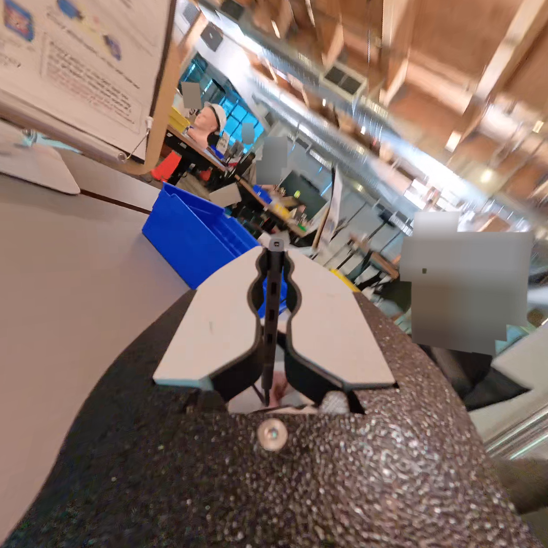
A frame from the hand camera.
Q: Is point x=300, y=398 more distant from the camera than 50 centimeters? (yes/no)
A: No.
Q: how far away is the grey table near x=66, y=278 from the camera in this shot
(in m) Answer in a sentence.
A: The estimated depth of the grey table near x=66, y=278 from the camera is 0.258 meters.
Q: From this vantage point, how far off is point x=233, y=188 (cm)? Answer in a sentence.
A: Point x=233, y=188 appears at a camera distance of 352.5 centimeters.
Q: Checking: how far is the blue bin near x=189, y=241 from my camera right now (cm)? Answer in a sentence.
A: The depth of the blue bin near x=189, y=241 is 40.3 centimeters.
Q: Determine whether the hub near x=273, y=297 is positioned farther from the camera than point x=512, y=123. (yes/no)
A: No.
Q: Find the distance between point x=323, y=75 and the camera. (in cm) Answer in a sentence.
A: The estimated depth of point x=323, y=75 from the camera is 352.0 centimeters.
